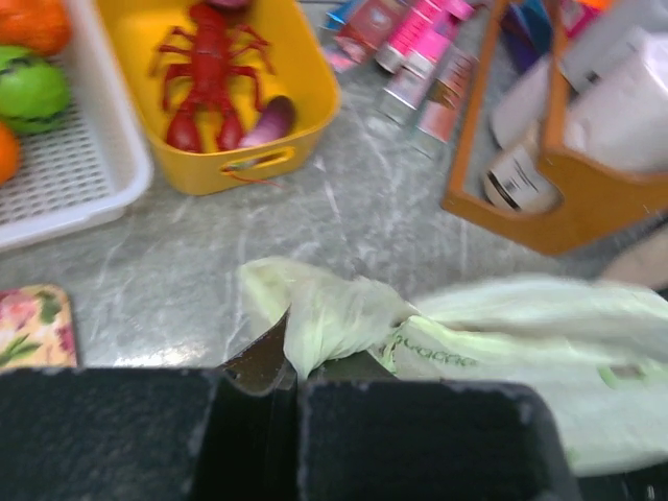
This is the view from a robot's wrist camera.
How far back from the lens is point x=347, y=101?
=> 58.8 cm
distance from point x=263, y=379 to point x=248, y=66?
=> 50.5 cm
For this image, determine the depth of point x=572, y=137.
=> 43.4 cm
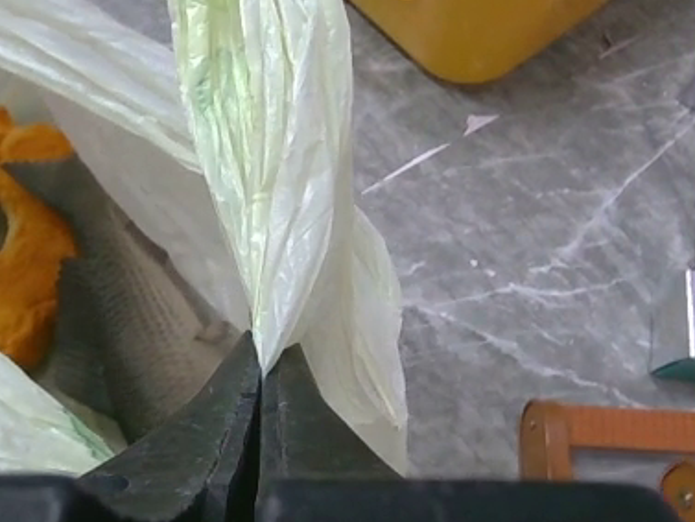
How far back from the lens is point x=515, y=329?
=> 40.0 cm
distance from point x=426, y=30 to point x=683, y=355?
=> 21.6 cm
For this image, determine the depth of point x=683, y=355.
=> 36.8 cm
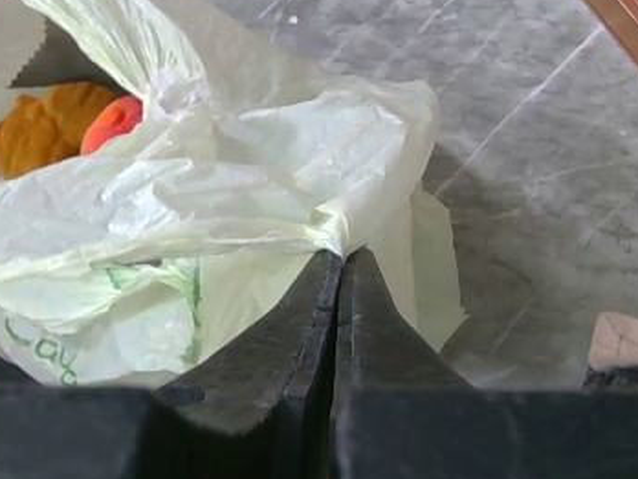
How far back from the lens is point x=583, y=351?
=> 35.8 cm
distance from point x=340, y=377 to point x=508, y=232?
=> 30.7 cm
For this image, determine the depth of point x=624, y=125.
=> 36.5 cm
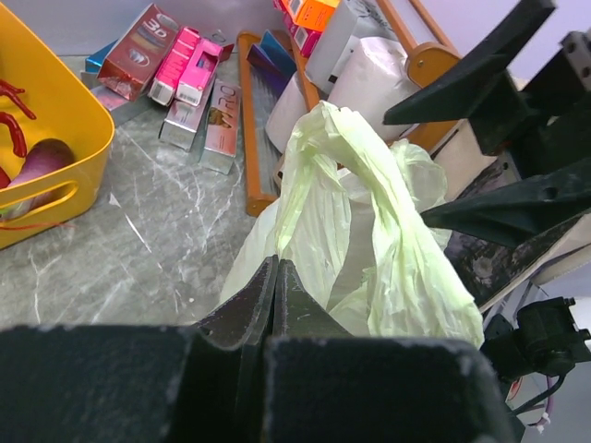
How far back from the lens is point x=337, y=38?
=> 47.3 cm
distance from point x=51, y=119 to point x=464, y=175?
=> 50.7 cm
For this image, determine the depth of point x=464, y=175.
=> 43.7 cm
